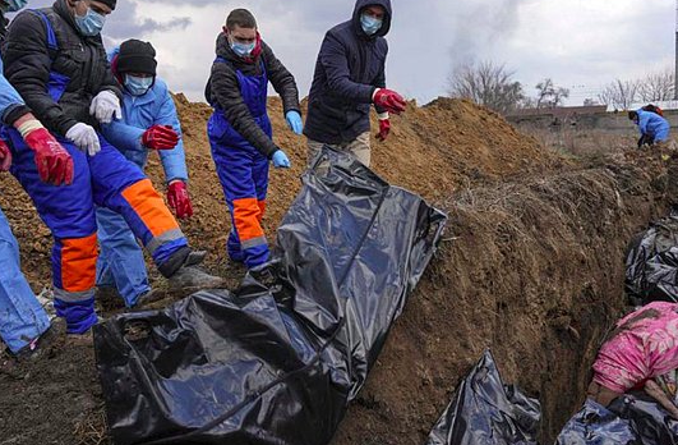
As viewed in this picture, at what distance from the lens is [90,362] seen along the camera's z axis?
247 centimetres

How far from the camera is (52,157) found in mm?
2225

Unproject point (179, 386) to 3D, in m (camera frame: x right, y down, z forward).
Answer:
(-0.56, 0.58, 2.01)

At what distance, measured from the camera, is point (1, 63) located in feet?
8.34

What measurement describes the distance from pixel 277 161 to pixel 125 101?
3.37 ft

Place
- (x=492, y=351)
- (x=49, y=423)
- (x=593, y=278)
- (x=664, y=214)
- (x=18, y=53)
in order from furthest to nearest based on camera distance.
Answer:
(x=664, y=214) → (x=593, y=278) → (x=492, y=351) → (x=18, y=53) → (x=49, y=423)

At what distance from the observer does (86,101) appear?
2968 mm

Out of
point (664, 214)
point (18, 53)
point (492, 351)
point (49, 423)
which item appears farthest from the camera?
point (664, 214)

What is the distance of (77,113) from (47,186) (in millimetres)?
476

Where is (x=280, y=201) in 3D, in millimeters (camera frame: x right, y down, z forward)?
(-777, -280, 7501)

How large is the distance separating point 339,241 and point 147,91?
181 centimetres

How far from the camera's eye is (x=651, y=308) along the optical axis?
3.85 metres

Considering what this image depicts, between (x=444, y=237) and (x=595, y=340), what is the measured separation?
6.53ft

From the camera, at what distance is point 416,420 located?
106 inches

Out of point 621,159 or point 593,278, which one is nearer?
point 593,278

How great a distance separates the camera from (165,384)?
2008mm

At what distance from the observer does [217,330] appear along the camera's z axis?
2.15 meters

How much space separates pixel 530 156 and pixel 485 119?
4.62 ft

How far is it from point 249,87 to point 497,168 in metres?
9.07

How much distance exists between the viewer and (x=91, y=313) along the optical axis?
9.32 feet

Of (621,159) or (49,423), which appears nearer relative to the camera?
(49,423)

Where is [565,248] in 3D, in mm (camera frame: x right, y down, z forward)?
(1711, 197, 4326)

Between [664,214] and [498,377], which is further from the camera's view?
[664,214]
